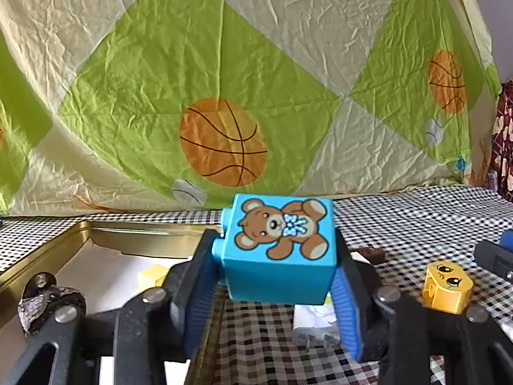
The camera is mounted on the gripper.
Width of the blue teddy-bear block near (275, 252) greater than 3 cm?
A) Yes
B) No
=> A) Yes
